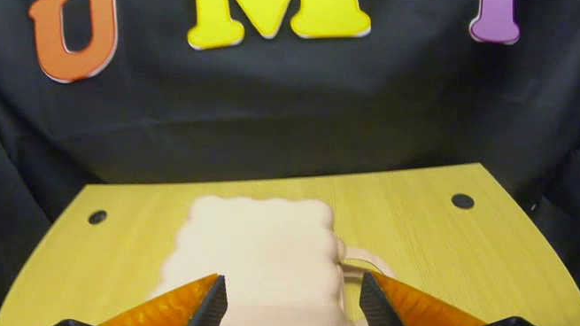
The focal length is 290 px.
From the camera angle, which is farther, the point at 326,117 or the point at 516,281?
the point at 326,117

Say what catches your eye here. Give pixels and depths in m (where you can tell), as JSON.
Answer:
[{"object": "closed suitcase", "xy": [266, 298]}, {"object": "table", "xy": [486, 255], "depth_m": 0.367}]

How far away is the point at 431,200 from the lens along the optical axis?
50.5 centimetres

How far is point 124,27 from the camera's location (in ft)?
1.425

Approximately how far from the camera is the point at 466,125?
20.85 inches

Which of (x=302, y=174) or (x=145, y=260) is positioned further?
(x=302, y=174)

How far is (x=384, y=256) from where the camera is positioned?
41.2cm

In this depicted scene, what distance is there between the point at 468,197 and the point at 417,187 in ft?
0.384

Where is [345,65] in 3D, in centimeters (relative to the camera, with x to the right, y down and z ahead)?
(10.0, -20.2, 47.3)

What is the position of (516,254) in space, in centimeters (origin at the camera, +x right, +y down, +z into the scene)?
(39.7, 18.6, 34.9)

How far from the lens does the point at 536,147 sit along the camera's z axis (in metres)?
0.540

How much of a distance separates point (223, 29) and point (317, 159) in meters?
0.352

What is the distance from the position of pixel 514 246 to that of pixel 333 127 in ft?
1.467

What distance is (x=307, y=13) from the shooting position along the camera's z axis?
424mm

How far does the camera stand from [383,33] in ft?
1.430

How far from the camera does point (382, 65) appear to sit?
0.470 m

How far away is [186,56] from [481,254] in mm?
668
